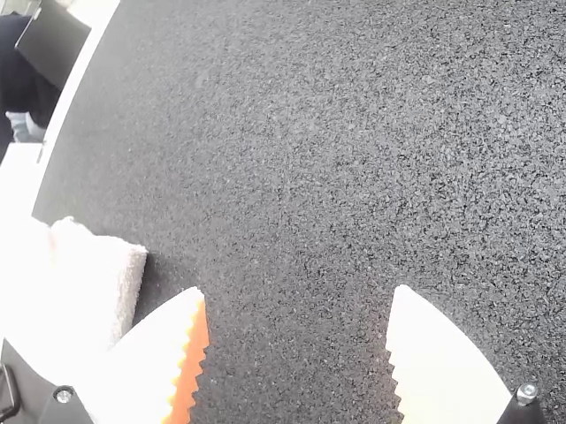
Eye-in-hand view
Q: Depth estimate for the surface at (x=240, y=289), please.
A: It's 9.3 in away.
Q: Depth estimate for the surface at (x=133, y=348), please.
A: It's 4.6 in away.
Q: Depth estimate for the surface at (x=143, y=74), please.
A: It's 17.0 in away.
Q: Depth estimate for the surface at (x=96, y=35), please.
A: It's 27.9 in away.
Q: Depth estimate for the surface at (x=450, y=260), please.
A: It's 6.4 in away.
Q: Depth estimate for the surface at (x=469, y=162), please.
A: It's 6.6 in away.
